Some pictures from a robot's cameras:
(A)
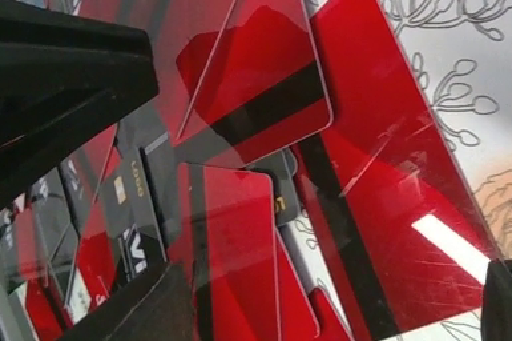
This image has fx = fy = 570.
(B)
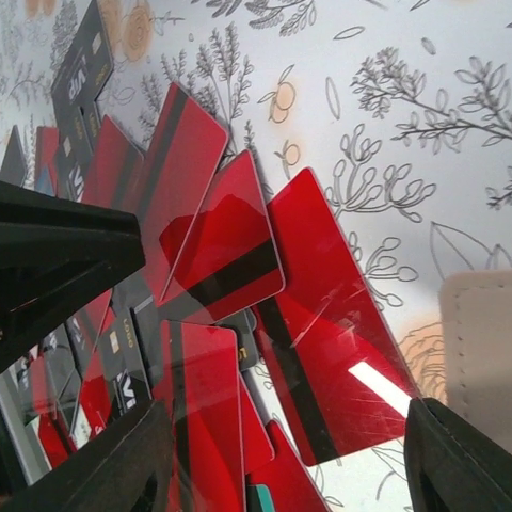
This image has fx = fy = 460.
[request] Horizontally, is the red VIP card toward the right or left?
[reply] Right.
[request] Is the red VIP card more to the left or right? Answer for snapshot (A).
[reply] Right.
